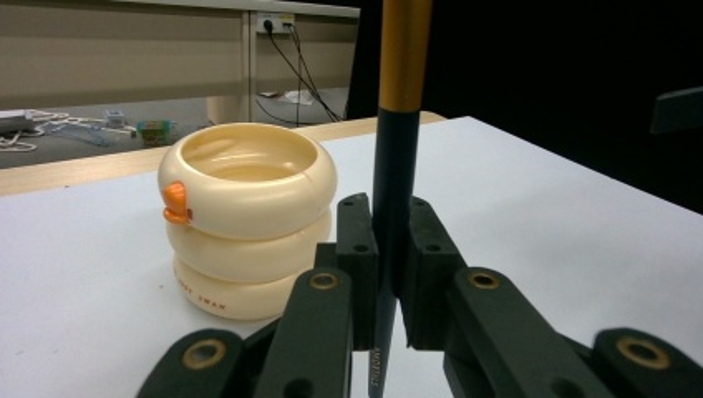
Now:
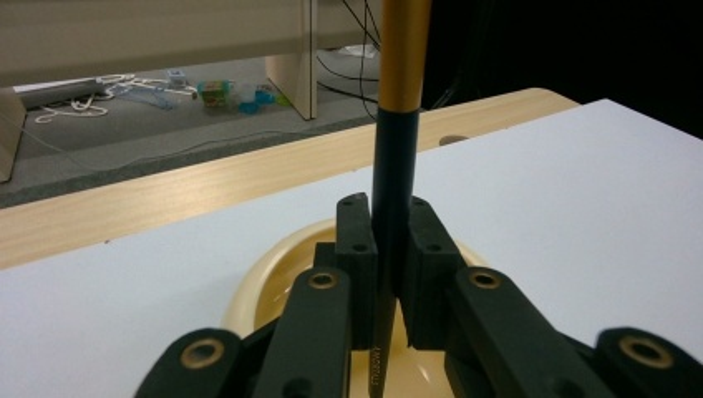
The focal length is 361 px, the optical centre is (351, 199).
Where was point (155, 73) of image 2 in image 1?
[92, 111]
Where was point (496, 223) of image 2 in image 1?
[369, 181]
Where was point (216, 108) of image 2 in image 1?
[155, 146]
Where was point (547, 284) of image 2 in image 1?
hidden
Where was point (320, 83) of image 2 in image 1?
hidden
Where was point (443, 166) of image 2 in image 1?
[337, 150]
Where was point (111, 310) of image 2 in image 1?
[73, 223]
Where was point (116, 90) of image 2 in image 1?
[48, 128]
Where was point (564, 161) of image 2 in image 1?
[427, 150]
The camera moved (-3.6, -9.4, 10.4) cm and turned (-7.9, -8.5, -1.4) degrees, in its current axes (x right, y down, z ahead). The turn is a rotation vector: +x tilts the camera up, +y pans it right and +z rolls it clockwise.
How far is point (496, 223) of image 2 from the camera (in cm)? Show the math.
Same point in image 1: (369, 181)
Lens distortion: small
Corrected for the turn = (369, 181) rotated by (7.9, 8.5, 1.4) degrees = (425, 131)
Disparity in y = 131 - 223 = -92 px
Pixels from centre = 131 - 199 = -68 px
Depth = (focal length × move down - pixels from centre × move ahead) / disparity = (361 × (-9.4) - (-68) × 10.4) / (-92) = (-3393.4 - (-707.2)) / (-92) = -2686.2 / (-92) = 29.2 cm
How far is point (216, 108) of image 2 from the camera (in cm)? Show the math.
Same point in image 1: (155, 146)
Lens distortion: small
Corrected for the turn = (155, 146) rotated by (7.9, 8.5, 1.4) degrees = (217, 95)
Disparity in y = 95 - 108 = -13 px
Pixels from centre = 95 - 199 = -104 px
Depth = (focal length × move down - pixels from centre × move ahead) / disparity = (361 × (-9.4) - (-104) × 10.4) / (-13) = (-3393.4 - (-1081.6)) / (-13) = -2311.8 / (-13) = 177.8 cm
